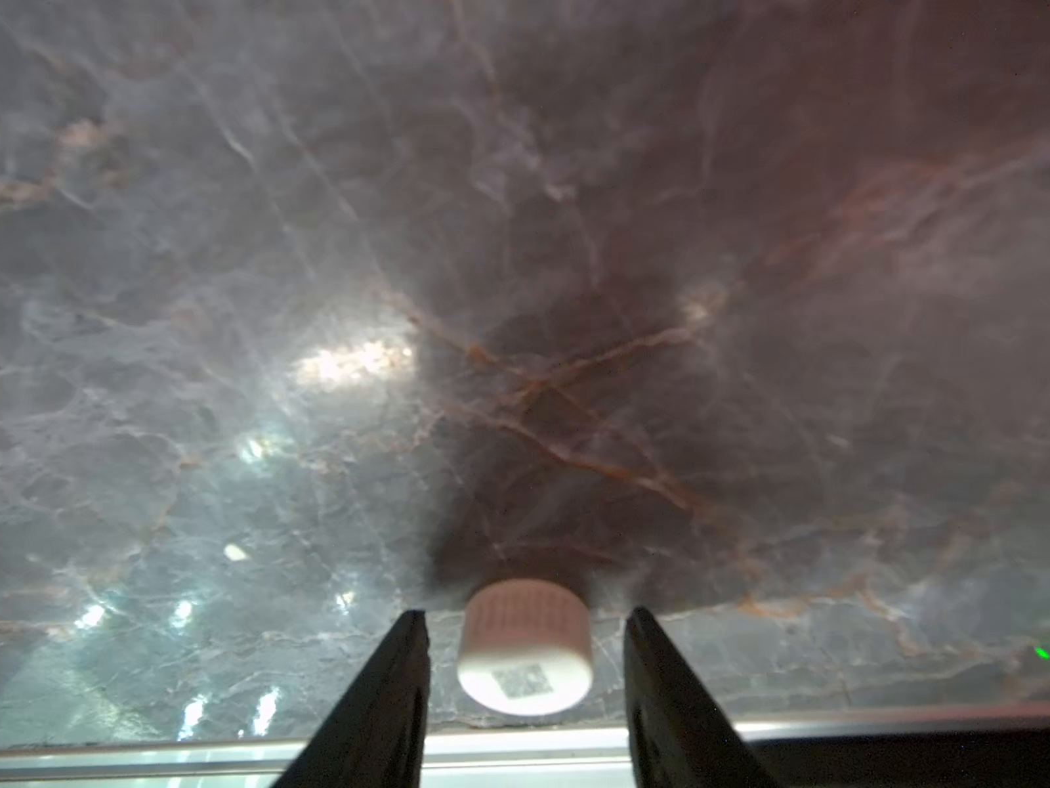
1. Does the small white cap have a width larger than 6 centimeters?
no
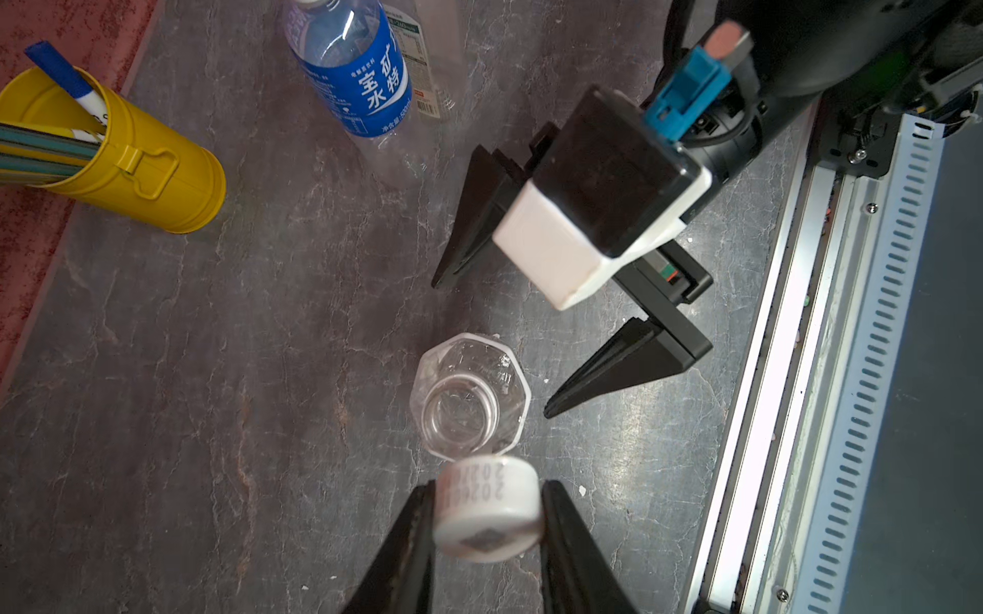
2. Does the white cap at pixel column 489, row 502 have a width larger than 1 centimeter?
yes
